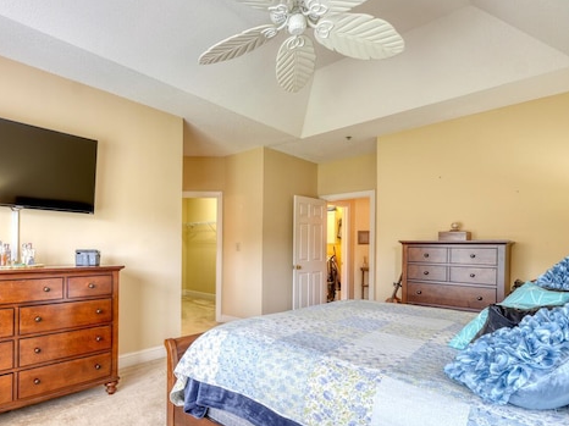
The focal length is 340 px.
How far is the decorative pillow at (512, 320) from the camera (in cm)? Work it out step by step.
Edge pixels: (478, 331), (549, 306)
Actual size ≈ 28.7 cm
Size in pixels = √((549 − 478)² + (331 − 306)²) = 75 px
Distance = focal length × actual size ÷ size in pixels = 340 × 28.7 ÷ 75 = 130.1 cm
